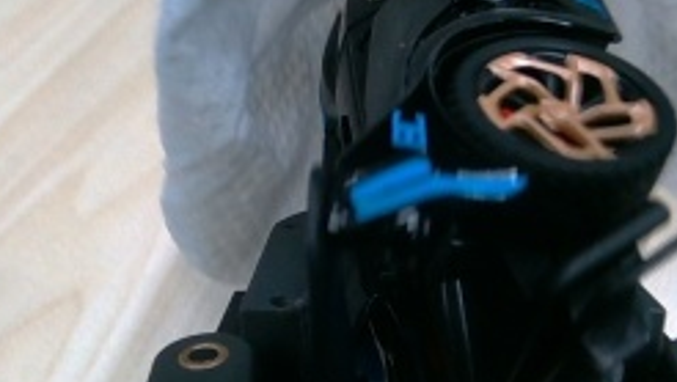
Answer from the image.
which is nearer, the copper-spoked wheel at (565, 114) or the surface at (111, 245)
Tell me briefly. Answer: The closer one is the copper-spoked wheel at (565, 114).
Say which is more distant from the camera: the surface at (532, 144) or the surface at (122, 163). Tell me briefly. Answer: I think the surface at (122, 163).
Say the depth of the small black toy car at (477, 300). Tell me briefly. Answer: I'd say 6.8 cm.
What's the camera depth reading for the surface at (138, 177)? Tell me briefly. Answer: The depth is 15.9 cm.
When you look at this picture and think about how far things are from the camera, which would you say is nearer, the surface at (507, 86) or the surface at (75, 218)? Tell me briefly. Answer: It looks like the surface at (507, 86) is nearer.
